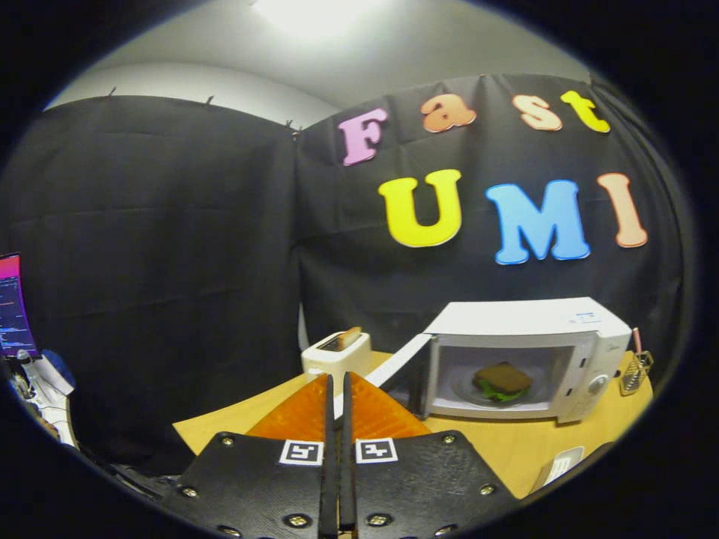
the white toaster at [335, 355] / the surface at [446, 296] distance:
46.8 cm
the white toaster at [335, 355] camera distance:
55.2 cm
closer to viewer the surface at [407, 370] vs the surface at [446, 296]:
the surface at [407, 370]
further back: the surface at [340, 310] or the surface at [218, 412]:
the surface at [340, 310]
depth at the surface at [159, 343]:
60.3 cm
